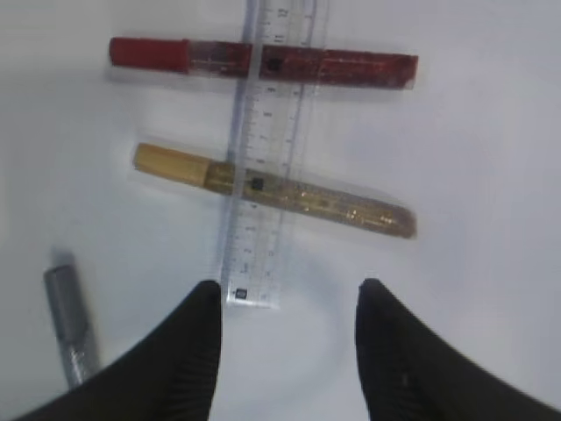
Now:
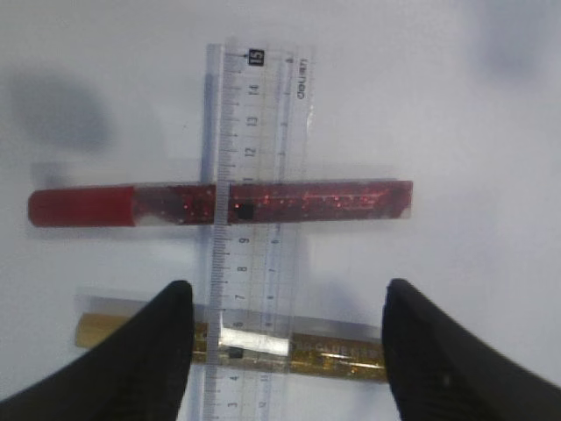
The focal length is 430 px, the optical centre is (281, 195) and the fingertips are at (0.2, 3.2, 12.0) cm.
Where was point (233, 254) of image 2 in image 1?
[261, 101]
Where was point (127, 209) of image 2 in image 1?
[182, 57]
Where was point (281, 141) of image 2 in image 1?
[309, 5]
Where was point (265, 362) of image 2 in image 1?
[279, 197]
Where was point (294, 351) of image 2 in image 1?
[304, 191]
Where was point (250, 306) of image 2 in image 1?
[271, 147]
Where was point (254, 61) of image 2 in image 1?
out of view
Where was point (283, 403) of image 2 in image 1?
[291, 235]
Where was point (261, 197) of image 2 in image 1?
[288, 54]
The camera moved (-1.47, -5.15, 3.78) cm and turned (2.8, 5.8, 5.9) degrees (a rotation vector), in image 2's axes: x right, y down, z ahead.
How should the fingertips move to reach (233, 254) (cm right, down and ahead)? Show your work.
In image 1: (261, 101)
Lens distortion: small
Without the rotation = (261, 101) rotated by (-2.8, -5.8, -5.9) degrees = (209, 127)
Disparity in y = 127 - 254 = -127 px
Pixels from centre = 127 - 195 = -68 px
Depth = (focal length * move down - pixels from centre * move ahead) / disparity = (430 * (-5.15) - (-68) * 3.78) / (-127) = (-2214.5 - (-257.04)) / (-127) = -1957.46 / (-127) = 15.4 cm
Right of the camera = (x - centre x) * depth / focal length = (233 - 281) * 15.4 / 430 = -1.7 cm
Down from the camera = (y - centre y) * depth / focal length = (254 - 195) * 15.4 / 430 = 2.1 cm
From the fingertips = (right, down, depth) - fingertips = (-1.7, 2.1, 15.4) - (0.2, 3.2, 12.0) = (-1.9, -1.1, 3.4) cm
Would the fingertips close on that exact spot? no
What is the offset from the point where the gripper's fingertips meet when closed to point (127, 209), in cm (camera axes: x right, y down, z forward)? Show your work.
In image 1: (182, 57)
Lens distortion: small
Without the rotation = (182, 57) rotated by (-2.8, -5.8, -5.9) degrees = (124, 89)
Disparity in y = 89 - 209 = -120 px
Pixels from centre = 89 - 195 = -106 px
Depth = (focal length * move down - pixels from centre * move ahead) / disparity = (430 * (-5.15) - (-106) * 3.78) / (-120) = (-2214.5 - (-400.68)) / (-120) = -1813.82 / (-120) = 15.1 cm
Right of the camera = (x - centre x) * depth / focal length = (127 - 281) * 15.1 / 430 = -5.4 cm
Down from the camera = (y - centre y) * depth / focal length = (209 - 195) * 15.1 / 430 = 0.5 cm
From the fingertips = (right, down, depth) - fingertips = (-5.4, 0.5, 15.1) - (0.2, 3.2, 12.0) = (-5.6, -2.7, 3.1) cm
Would the fingertips close on that exact spot? no
